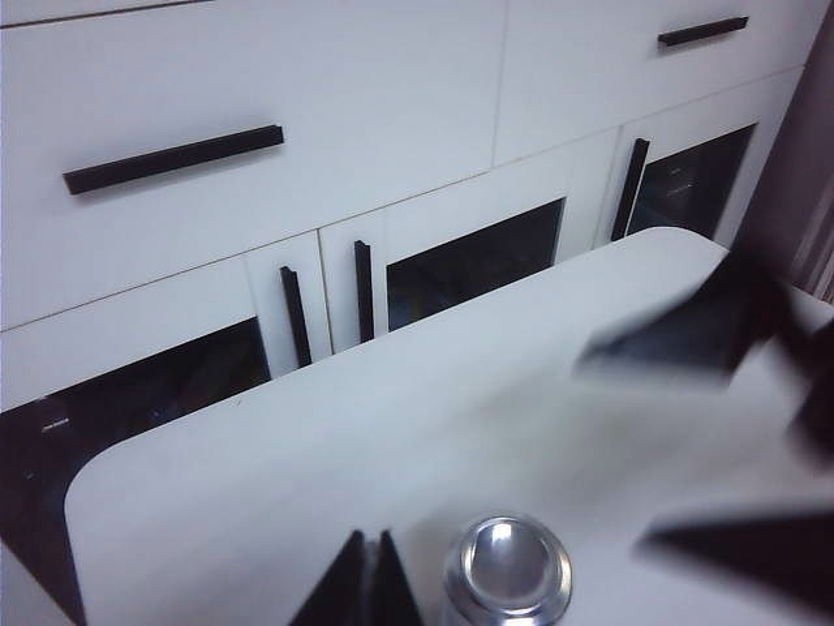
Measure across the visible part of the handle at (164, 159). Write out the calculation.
True span ≈ 14.5 cm
Opposite edges: (66, 184), (281, 131)
Apparent span = √((281 − 66)² + (184 − 131)²) = 221 px
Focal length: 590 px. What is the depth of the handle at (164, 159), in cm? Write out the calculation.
Distance from the camera = focal length × true span ÷ apparent span = 590 × 14.5 ÷ 221 = 38.7 cm
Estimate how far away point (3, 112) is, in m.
0.331
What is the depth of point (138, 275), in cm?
42.9
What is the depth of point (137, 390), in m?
0.482
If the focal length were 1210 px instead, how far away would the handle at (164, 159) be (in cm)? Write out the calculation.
Distance from the camera = focal length × true span ÷ apparent span = 1210 × 14.5 ÷ 221 = 79.4 cm
